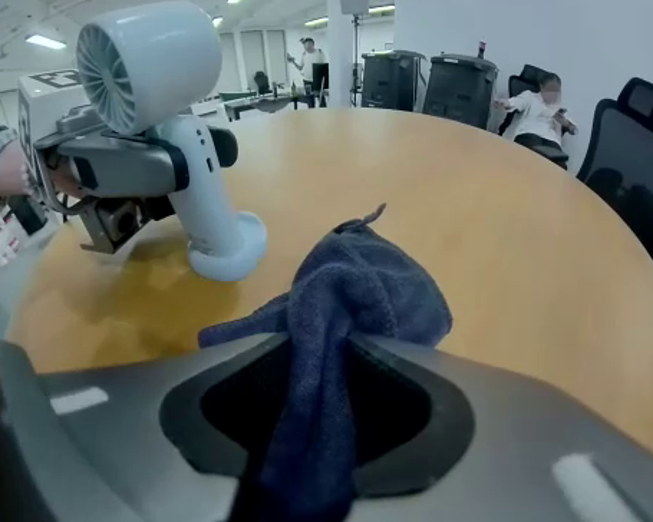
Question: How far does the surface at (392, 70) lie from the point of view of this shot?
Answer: 155.0 centimetres

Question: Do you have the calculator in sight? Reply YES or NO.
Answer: NO

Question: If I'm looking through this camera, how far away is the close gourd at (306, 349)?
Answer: not in this picture

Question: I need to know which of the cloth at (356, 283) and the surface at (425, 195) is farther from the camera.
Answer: the surface at (425, 195)

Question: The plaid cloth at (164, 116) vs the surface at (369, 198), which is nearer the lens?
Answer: no plaid cloth visible

